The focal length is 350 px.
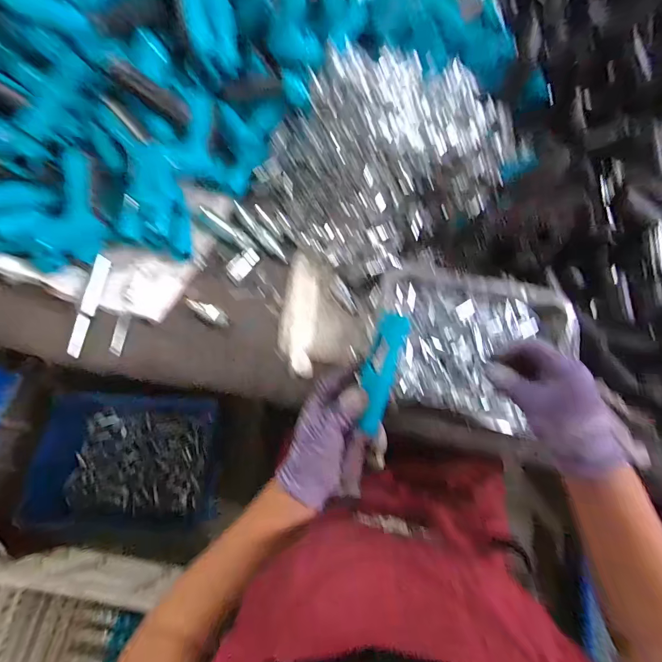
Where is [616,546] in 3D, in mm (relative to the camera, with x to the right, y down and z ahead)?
(245, 185, 299)

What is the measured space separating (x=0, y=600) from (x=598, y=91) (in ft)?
4.478

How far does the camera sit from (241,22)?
484 mm

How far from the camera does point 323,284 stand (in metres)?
0.499

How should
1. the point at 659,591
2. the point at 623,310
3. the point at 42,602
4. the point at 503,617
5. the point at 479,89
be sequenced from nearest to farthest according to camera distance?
the point at 503,617 → the point at 659,591 → the point at 623,310 → the point at 479,89 → the point at 42,602

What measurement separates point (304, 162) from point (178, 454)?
78.5cm

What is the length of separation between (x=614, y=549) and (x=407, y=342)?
272mm

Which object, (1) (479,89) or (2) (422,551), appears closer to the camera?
(2) (422,551)

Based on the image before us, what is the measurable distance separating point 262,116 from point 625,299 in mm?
585

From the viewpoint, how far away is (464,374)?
43.9 cm

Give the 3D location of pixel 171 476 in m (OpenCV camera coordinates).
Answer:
(-0.411, 0.375, 0.898)

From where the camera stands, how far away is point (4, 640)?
69.3cm

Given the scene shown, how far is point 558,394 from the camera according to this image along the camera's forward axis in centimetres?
29.5

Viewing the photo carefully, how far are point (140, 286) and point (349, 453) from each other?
363mm

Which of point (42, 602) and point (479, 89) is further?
point (42, 602)

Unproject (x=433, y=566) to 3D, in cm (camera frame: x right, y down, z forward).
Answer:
(8.2, 18.7, 27.7)

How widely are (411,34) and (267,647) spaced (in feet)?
2.542

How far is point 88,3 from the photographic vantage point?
444 mm

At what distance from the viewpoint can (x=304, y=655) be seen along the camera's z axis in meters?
0.211

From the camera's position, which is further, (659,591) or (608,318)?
(608,318)

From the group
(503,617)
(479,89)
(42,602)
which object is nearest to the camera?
(503,617)

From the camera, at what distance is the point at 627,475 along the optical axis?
0.297m

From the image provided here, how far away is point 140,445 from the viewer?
3.040 feet
